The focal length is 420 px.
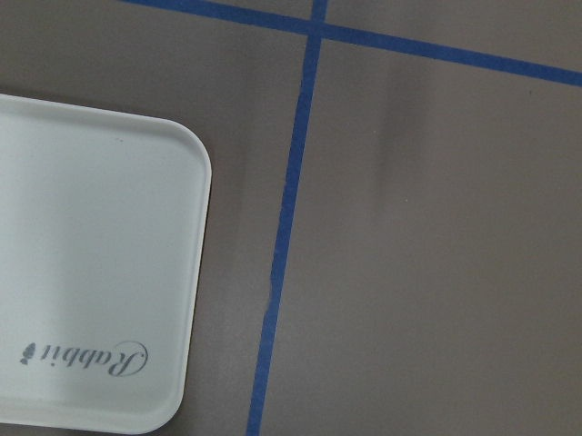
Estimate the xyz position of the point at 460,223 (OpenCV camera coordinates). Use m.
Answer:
(0.127, 0.006, 0.314)

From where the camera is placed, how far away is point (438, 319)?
321 millimetres

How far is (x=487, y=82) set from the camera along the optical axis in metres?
0.304

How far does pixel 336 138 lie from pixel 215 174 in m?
0.090

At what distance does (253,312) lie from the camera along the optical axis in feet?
1.015

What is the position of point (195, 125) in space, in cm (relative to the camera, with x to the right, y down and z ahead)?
(-6.7, -6.3, 29.2)

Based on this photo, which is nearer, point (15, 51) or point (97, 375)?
point (15, 51)

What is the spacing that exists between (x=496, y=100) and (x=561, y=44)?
63mm

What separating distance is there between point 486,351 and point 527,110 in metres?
0.186

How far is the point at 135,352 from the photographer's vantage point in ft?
0.998

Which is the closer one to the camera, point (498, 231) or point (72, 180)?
point (72, 180)

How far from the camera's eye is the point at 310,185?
11.91 inches

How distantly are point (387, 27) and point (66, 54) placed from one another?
220 mm

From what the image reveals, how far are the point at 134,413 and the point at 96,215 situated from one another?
14.8 cm

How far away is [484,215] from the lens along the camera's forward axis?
0.315m

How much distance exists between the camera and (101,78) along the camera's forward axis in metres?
0.284

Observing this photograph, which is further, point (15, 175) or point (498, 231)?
point (498, 231)

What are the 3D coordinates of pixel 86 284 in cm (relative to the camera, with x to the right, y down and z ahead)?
(-14.4, 4.8, 29.6)

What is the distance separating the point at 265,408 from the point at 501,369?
18.7 centimetres

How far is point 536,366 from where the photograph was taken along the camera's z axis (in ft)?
1.088

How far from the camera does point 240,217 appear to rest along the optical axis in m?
0.301
